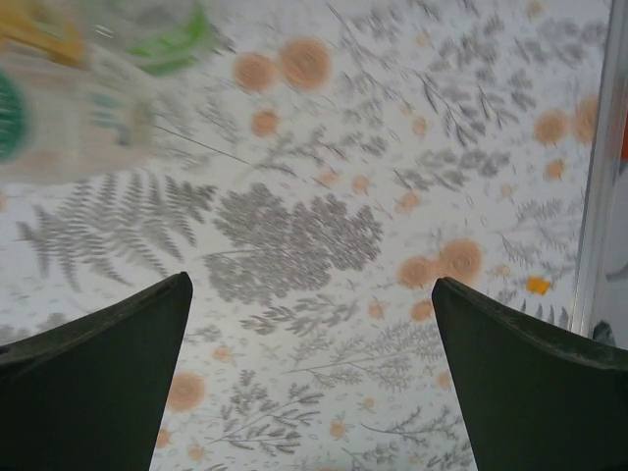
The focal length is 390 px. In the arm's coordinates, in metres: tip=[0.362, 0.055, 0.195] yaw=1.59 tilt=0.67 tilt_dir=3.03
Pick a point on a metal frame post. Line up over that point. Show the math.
Metal frame post: at (594, 167)
Where the gripper would land: (292, 213)
Error right in the image ≈ 0.280 m
Error up in the image ≈ 0.039 m
Image right, in the arm's axes = (cos(yaw), sin(yaw)) = (cos(1.59), sin(1.59)) = (-0.019, 1.000)
Image up, in the arm's axes = (-sin(yaw), cos(yaw)) = (-1.000, -0.019)
Move = error right · image right + error up · image up = 0.280 · (-0.019, 1.000) + 0.039 · (-1.000, -0.019) = (-0.044, 0.279) m
Goal = tip + move = (0.362, 0.055) + (-0.044, 0.279) = (0.318, 0.334) m
Length of the move = √((-0.044)² + 0.279²) = 0.282 m
Already lined up (within 0.02 m)? 0.282 ≥ 0.02, so no
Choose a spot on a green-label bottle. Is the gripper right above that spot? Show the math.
Green-label bottle: at (147, 25)
Where the gripper would land: (292, 213)
Error right in the image ≈ -0.106 m
Error up in the image ≈ 0.143 m
Image right, in the arm's axes = (cos(yaw), sin(yaw)) = (cos(1.59), sin(1.59)) = (-0.019, 1.000)
Image up, in the arm's axes = (-sin(yaw), cos(yaw)) = (-1.000, -0.019)
Move = error right · image right + error up · image up = -0.106 · (-0.019, 1.000) + 0.143 · (-1.000, -0.019) = (-0.141, -0.109) m
Goal = tip + move = (0.362, 0.055) + (-0.141, -0.109) = (0.221, -0.054) m
Length of the move = √((-0.141)² + (-0.109)²) = 0.178 m
Lined up (within 0.02 m)? 0.178 ≥ 0.02, so no
